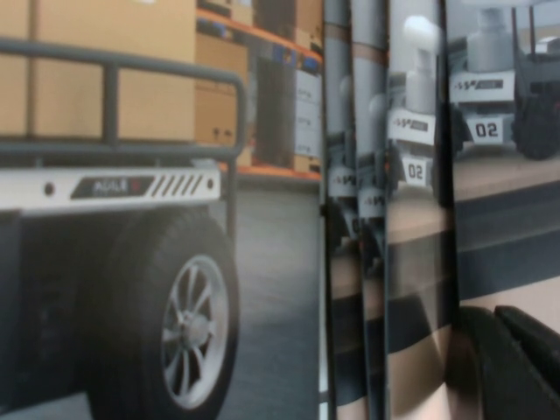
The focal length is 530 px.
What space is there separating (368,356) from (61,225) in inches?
2.12

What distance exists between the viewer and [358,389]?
11.1cm

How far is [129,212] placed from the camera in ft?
0.249

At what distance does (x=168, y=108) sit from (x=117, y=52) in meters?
0.010

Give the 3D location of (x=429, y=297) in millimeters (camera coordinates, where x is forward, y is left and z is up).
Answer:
(120, -35, -19)

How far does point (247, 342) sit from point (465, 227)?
2.62 inches

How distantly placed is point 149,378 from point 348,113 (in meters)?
0.065

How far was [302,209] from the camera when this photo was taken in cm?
10.0

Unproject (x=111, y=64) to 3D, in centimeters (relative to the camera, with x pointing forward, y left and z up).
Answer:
(7.5, 2.3, 2.1)

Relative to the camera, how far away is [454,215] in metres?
0.129

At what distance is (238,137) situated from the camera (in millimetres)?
88

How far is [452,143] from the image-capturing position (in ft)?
0.406

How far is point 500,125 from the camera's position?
0.123 m

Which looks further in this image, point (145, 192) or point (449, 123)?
point (449, 123)

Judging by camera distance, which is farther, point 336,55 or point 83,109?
point 336,55

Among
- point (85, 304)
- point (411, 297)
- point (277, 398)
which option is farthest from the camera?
point (411, 297)

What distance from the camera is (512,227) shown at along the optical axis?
12.9 centimetres

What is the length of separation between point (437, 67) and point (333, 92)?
0.090 ft

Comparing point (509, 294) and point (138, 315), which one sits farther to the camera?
point (509, 294)

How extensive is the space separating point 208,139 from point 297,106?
0.074 ft

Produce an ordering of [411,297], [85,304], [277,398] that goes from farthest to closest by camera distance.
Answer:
[411,297] → [277,398] → [85,304]

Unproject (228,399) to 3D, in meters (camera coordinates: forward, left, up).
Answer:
(0.086, 0.008, -0.030)

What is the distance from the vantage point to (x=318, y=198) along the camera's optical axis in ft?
0.341
